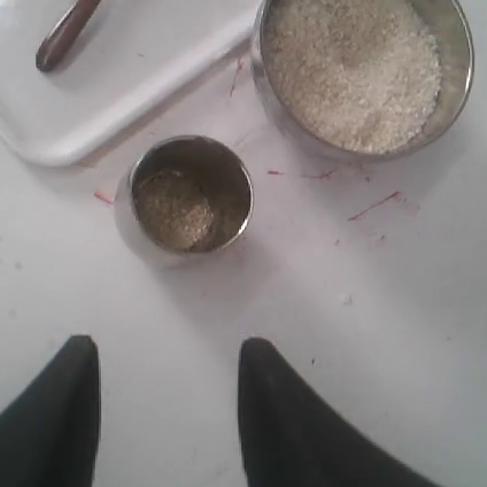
**Question:** Determine the lateral and vertical displacement of the end effector required to align it with the white tray at 141,48 in the end effector's frame. Reply in plain English.
**Answer:** The planar move that aligns the end effector with the white tray at 141,48 is 17 millimeters to the left and 65 millimeters up.

**Question:** Relative to the claw's center line in the wrist camera, how far up or down is the rice at 353,63? Reply in plain English.
**Answer:** To line the gripper up with the rice at 353,63 in its own frame, it must move 56 millimeters up.

**Question:** How far would the fingers have to move in a straight line to touch the steel bowl at 445,17? Reply in plain English.
**Answer:** The gap from the gripper tips to the steel bowl at 445,17 is around 356 millimeters.

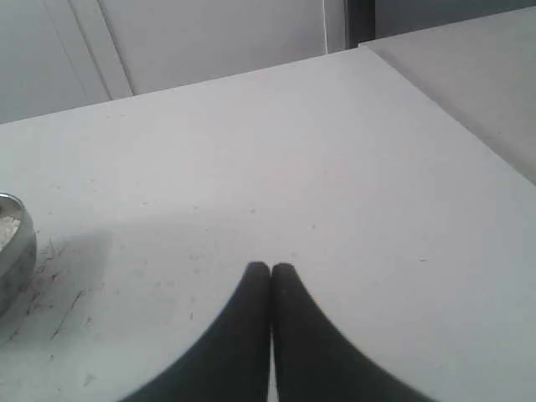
**Question:** How far would the fingers have to move in a straight line to touch the steel bowl at 18,255? Reply in plain English.
**Answer:** The gap from the gripper tips to the steel bowl at 18,255 is around 301 millimeters.

